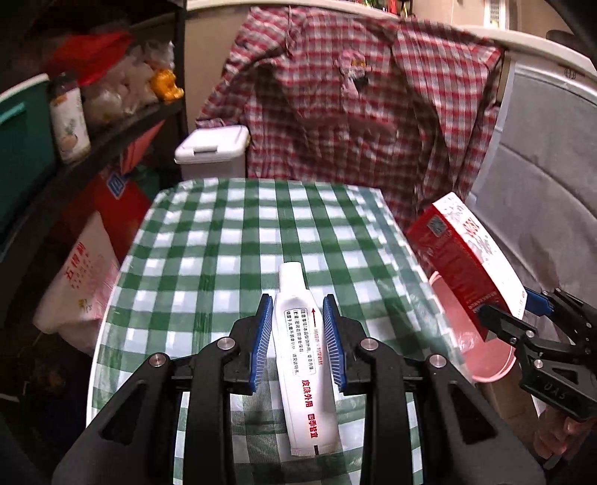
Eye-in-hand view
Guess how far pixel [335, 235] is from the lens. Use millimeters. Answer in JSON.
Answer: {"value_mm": 368}
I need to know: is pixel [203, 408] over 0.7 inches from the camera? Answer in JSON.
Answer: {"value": true}
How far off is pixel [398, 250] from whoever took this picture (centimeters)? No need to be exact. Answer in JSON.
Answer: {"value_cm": 35}
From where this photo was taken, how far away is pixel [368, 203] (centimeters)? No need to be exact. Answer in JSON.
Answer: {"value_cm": 45}
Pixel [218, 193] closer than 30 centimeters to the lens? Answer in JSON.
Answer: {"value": false}
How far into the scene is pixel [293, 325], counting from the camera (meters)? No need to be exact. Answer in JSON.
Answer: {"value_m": 0.11}
